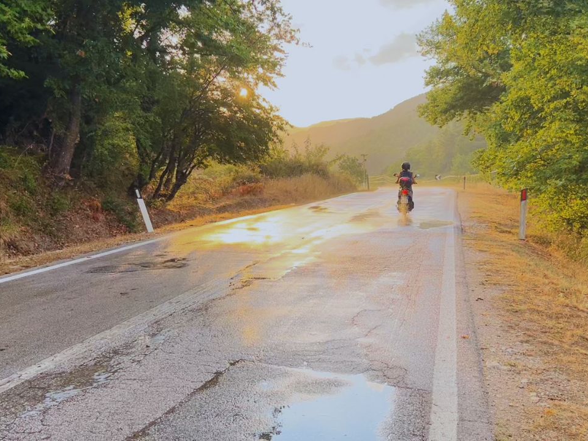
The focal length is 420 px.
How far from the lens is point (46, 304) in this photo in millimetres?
4691

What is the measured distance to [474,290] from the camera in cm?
509

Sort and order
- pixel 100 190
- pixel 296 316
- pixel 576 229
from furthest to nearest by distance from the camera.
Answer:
1. pixel 100 190
2. pixel 576 229
3. pixel 296 316

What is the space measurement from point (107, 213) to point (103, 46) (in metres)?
5.78

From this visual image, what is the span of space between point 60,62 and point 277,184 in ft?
56.7

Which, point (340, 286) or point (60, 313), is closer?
point (60, 313)

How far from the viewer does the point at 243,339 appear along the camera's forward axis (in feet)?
12.0

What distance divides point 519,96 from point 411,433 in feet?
31.4

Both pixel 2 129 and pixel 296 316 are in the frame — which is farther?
pixel 2 129

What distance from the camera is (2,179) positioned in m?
10.5

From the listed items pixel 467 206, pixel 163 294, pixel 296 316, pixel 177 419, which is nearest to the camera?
pixel 177 419

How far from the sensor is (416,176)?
13864mm

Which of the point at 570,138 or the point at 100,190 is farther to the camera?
the point at 100,190

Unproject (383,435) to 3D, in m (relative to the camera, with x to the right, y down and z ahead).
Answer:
(0.50, 1.19, 2.34)

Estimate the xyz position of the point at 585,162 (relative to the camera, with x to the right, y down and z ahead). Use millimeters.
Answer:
(6556, -1314, 9513)

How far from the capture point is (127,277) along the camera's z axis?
5858mm

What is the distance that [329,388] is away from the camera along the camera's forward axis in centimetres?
286

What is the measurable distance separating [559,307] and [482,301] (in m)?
0.75

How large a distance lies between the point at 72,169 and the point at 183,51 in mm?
5367

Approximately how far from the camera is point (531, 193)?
10889mm

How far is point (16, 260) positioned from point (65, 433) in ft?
19.8

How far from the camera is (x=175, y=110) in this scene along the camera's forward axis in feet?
52.1

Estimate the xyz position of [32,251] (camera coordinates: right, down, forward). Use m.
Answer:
(-5.87, 0.69, 9.52)
